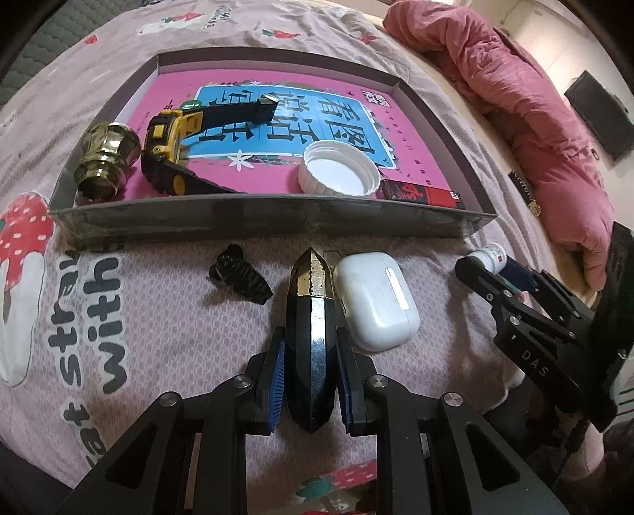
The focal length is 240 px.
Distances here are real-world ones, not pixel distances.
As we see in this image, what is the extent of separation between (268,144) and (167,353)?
0.146 metres

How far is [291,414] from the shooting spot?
10.8 centimetres

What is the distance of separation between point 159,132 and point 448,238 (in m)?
0.212

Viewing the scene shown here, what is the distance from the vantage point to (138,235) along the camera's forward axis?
10.6cm

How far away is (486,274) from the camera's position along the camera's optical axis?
0.141 meters

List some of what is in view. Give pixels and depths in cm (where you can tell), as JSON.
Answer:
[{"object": "pink printed bedsheet", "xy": [167, 337], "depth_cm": 10.3}, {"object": "brass knob", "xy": [104, 164]}]

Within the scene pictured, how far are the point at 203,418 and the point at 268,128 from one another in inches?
7.22

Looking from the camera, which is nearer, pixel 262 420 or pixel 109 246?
pixel 262 420

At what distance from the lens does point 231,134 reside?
0.150m

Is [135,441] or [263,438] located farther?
[263,438]

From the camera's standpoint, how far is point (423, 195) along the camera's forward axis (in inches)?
6.30

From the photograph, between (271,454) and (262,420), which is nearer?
(262,420)

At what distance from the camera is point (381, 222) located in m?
0.140

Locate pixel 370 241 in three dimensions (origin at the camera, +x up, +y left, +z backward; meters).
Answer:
(0.020, -0.038, -0.159)

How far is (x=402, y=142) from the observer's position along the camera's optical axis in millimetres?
204

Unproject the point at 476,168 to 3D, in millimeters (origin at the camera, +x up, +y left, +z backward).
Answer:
(140, -222, -256)

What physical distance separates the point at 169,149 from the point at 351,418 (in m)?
0.136

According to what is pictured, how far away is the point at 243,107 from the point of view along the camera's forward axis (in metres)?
0.136
